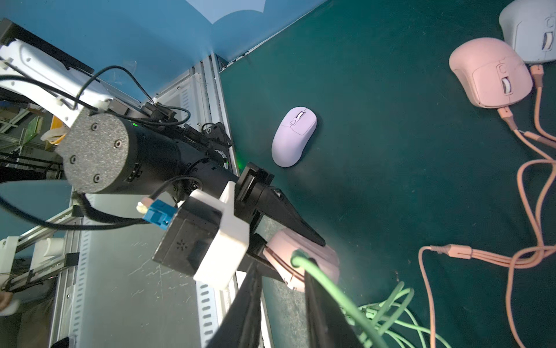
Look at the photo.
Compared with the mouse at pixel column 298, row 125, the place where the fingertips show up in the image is lower.
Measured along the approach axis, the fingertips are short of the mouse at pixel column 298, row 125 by 11.1 in.
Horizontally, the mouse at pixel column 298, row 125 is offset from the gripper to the right.
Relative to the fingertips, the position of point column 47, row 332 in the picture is lower.
